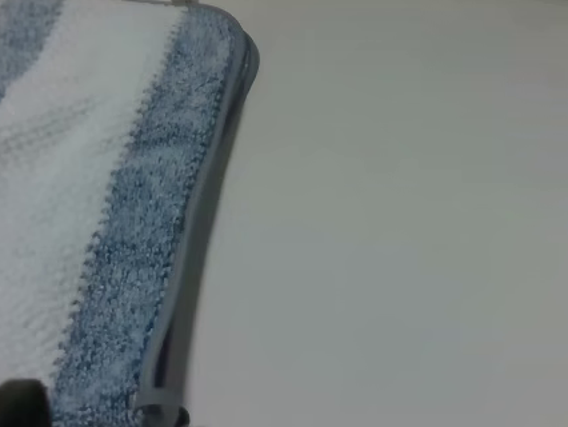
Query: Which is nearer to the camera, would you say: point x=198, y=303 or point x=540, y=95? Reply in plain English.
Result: Pretty sure it's point x=198, y=303.
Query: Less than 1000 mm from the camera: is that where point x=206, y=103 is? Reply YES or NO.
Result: YES
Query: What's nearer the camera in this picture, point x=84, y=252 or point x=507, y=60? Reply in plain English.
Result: Point x=84, y=252 sits closer.
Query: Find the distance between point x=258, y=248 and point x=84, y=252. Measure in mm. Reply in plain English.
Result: Around 95 mm, point to point.
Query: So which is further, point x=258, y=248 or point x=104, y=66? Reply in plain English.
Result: Point x=104, y=66 is the more distant one.
